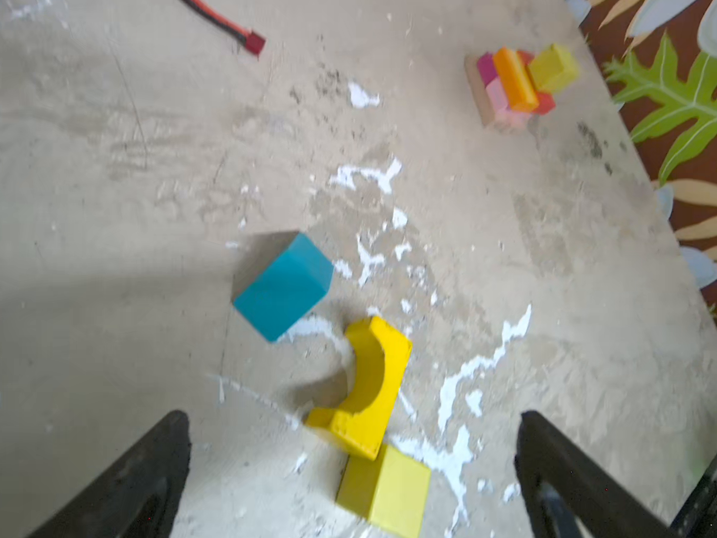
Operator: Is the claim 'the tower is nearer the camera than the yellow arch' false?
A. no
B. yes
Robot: B. yes
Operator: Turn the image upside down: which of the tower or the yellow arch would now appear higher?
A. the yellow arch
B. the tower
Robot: A. the yellow arch
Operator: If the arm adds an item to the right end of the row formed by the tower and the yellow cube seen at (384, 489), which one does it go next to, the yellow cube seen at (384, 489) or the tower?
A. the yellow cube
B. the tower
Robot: B. the tower
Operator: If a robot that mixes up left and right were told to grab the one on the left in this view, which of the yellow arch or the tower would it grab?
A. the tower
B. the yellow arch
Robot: A. the tower
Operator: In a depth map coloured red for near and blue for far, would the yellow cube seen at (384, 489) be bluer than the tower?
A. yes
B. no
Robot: B. no
